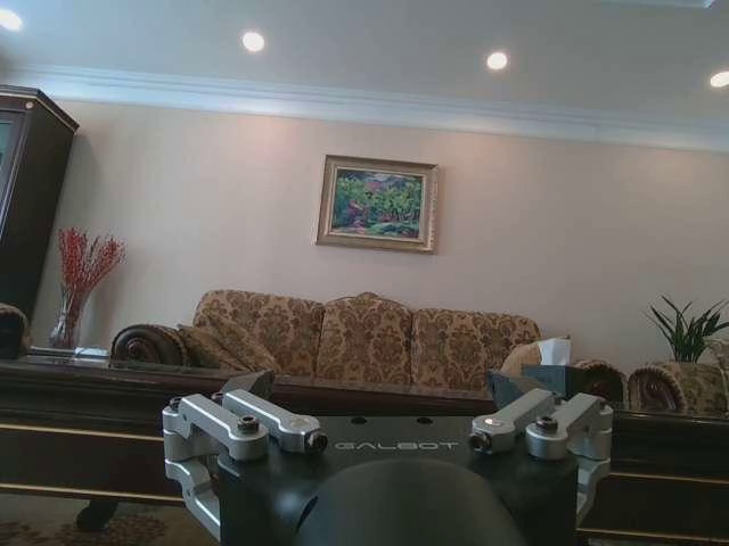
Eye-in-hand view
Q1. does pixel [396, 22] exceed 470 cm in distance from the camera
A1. Nope.

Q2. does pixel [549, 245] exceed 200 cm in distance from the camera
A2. Yep.

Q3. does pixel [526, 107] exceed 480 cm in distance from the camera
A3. Nope.

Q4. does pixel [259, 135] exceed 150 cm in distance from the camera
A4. Yep.

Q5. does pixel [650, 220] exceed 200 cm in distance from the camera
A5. Yep.

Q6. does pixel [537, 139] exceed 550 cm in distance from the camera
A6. Nope.

